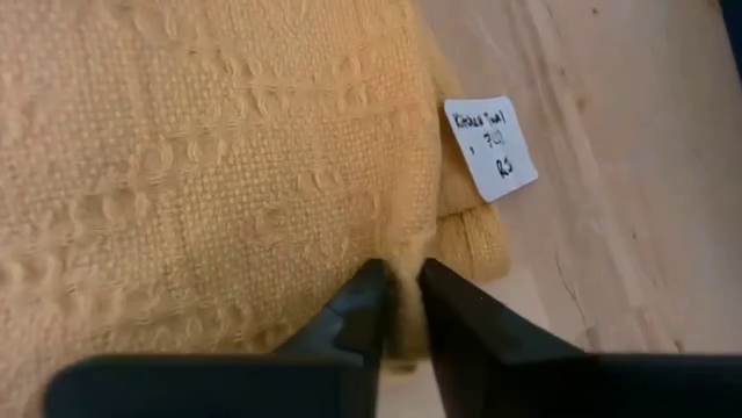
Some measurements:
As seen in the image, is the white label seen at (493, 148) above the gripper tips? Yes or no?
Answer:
Yes.
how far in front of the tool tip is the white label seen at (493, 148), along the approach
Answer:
1.5 in or so.
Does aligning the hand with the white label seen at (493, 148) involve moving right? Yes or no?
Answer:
Yes.
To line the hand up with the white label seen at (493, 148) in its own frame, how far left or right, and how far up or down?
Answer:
Shift 1.3 in right and 1.1 in up.
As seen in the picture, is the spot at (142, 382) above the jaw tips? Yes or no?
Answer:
No.
